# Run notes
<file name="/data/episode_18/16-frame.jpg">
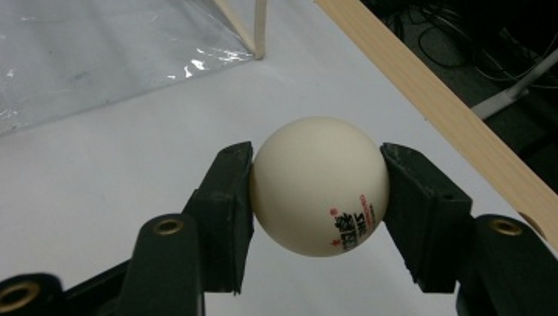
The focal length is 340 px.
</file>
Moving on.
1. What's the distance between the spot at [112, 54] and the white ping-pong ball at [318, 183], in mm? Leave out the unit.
297
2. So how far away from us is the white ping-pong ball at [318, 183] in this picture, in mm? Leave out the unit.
68
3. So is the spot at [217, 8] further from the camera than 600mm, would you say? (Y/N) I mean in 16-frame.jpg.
N
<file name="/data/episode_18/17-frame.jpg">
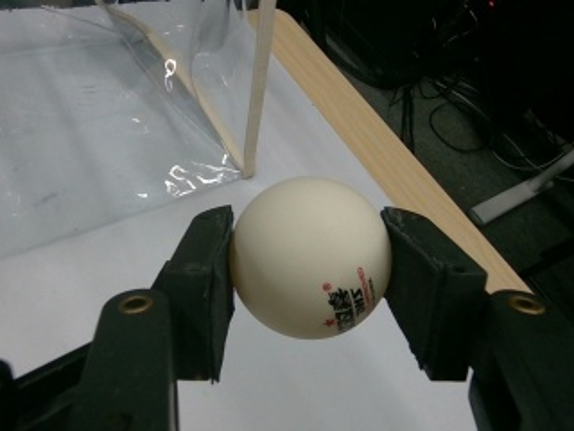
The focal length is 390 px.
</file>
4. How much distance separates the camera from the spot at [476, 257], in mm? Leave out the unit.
402
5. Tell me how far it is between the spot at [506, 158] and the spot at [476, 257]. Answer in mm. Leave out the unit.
1359
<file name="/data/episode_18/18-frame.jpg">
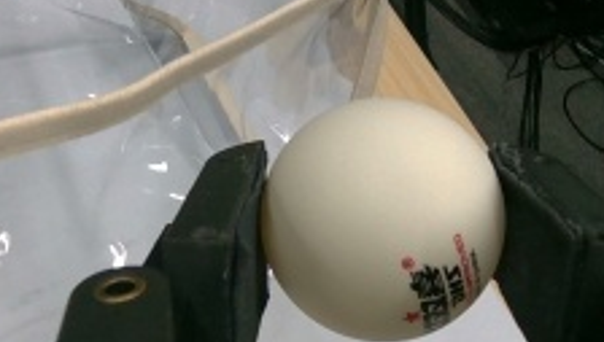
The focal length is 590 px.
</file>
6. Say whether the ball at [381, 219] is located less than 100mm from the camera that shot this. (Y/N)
Y
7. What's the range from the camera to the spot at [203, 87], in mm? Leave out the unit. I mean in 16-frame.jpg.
304
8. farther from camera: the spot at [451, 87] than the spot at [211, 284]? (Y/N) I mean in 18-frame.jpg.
Y
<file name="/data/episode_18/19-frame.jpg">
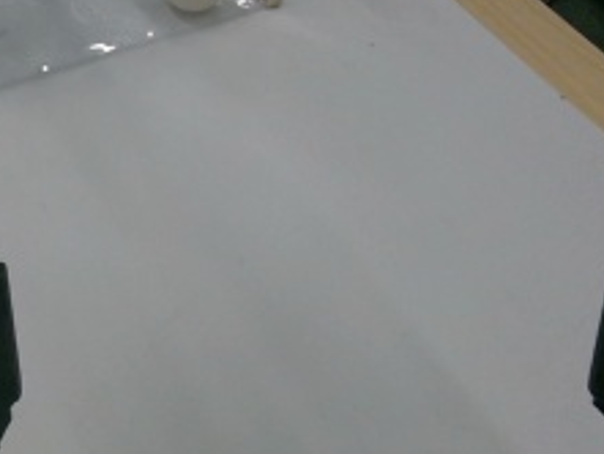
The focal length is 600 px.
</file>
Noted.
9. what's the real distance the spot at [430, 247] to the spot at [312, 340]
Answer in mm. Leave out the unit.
79
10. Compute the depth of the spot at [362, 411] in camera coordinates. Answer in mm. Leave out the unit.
235
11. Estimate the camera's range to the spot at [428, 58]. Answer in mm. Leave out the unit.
368
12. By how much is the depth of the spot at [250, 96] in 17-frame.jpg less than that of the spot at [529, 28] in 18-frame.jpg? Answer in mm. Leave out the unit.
1264
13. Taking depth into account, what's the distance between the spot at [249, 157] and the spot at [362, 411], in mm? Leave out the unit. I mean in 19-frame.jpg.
133
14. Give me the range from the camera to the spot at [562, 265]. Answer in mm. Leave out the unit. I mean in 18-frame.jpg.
69
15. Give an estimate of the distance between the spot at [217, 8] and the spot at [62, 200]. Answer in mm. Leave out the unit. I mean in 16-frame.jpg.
246
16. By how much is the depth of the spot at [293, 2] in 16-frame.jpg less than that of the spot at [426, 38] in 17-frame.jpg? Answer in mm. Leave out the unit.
1097
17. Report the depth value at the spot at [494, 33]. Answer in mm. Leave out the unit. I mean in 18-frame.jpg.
1579
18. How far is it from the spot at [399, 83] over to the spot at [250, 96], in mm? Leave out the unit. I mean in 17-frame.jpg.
1462
